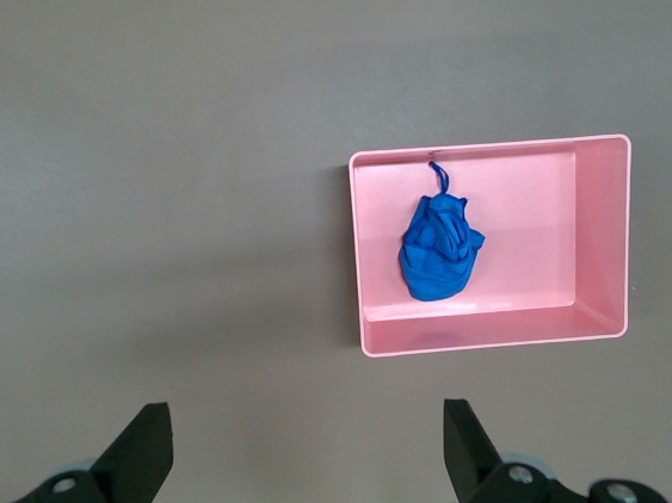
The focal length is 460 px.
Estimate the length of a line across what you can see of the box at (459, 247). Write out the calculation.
Physical size ≈ 32.8 cm
Endpoints: (356, 255), (628, 236)
Apparent size = √((628 - 356)² + (255 - 236)²) = 273 px
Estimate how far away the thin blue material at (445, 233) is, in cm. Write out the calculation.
Physical size ≈ 14.3 cm
Endpoints: (422, 299), (458, 198)
Apparent size = √((458 - 422)² + (299 - 198)²) = 107 px
Distance from the camera = focal length × physical size / apparent size = 460 × 14.3 / 107 = 61.5 cm
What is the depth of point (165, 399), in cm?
65.5
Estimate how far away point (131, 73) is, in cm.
58.3
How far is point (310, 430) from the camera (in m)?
0.666
